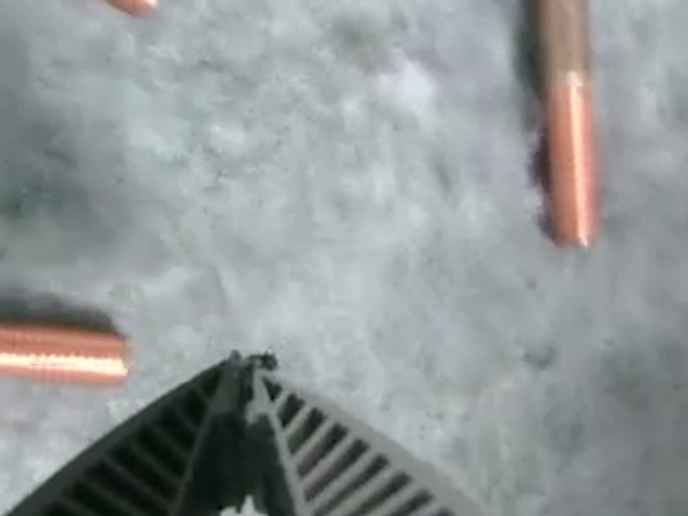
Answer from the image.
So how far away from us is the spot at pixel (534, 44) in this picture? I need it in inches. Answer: That's 7.1 in.
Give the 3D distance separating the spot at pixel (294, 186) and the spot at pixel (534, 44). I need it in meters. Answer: Roughly 0.056 m in a straight line.
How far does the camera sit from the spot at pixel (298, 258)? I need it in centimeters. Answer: That's 16.3 cm.
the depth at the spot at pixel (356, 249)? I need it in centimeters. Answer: Roughly 16.7 cm.
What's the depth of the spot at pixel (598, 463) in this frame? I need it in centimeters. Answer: The camera is 18.5 cm from the spot at pixel (598, 463).
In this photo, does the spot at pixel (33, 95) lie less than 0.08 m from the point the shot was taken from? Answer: No
